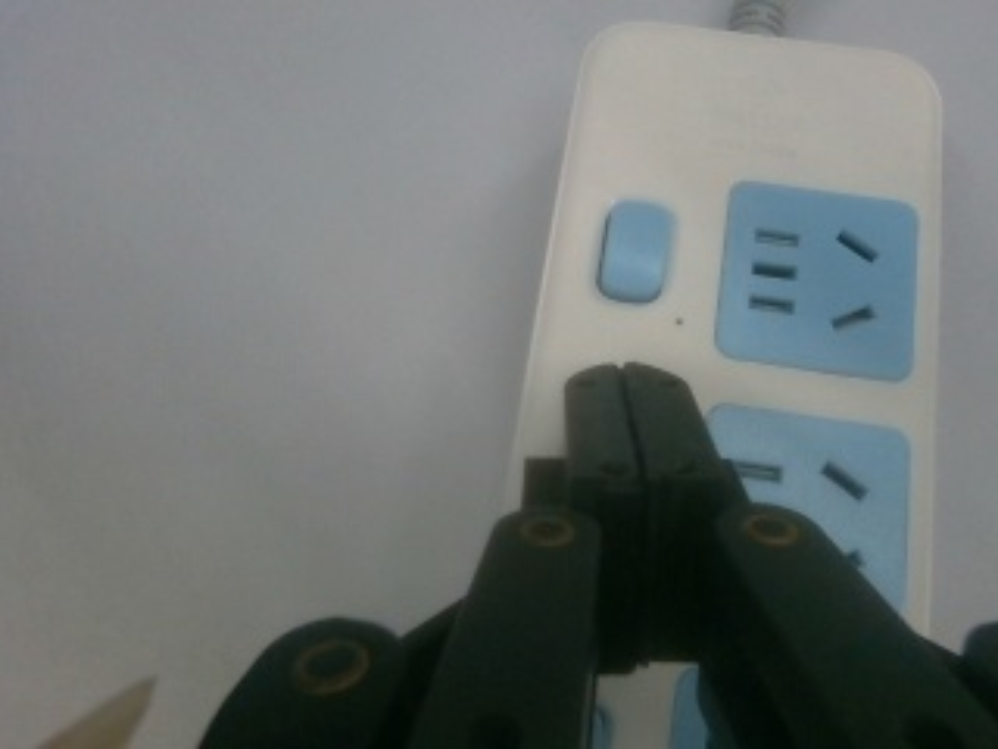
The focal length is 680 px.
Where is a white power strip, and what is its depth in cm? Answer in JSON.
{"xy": [743, 273], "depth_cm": 12.1}
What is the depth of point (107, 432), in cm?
14.6
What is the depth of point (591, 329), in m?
0.120
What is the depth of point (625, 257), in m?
0.122
